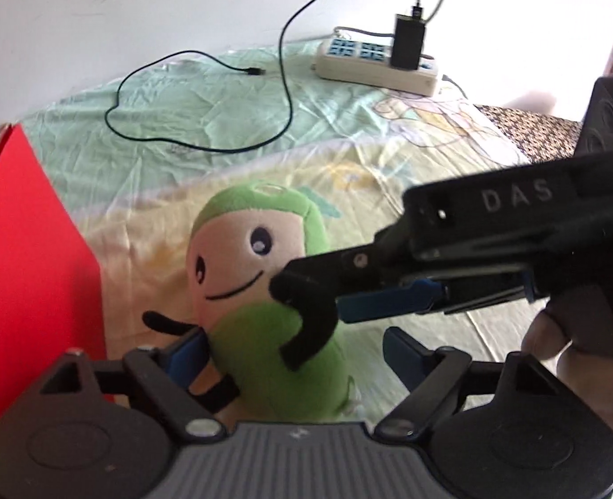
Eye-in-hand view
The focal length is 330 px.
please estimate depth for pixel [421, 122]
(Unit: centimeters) Around 32.9 cm.
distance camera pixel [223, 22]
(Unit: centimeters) The depth is 40.8 cm.
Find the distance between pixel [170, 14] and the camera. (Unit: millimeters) I'd estimate 368 mm.
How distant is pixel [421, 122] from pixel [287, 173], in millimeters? approx 173 mm
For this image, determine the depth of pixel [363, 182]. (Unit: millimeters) The depth is 263 mm.
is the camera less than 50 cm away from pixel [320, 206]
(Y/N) Y
